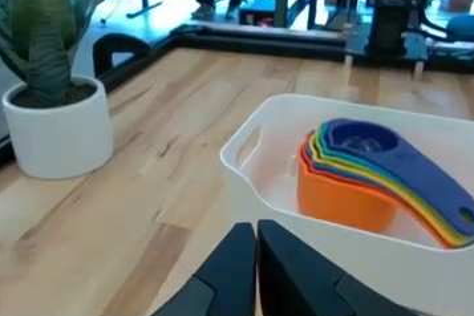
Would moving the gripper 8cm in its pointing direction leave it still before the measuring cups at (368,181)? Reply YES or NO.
YES

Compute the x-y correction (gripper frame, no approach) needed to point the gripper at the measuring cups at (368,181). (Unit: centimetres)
right 9, down 5

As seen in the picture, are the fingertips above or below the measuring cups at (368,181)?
below

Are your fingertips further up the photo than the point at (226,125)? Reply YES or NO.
NO

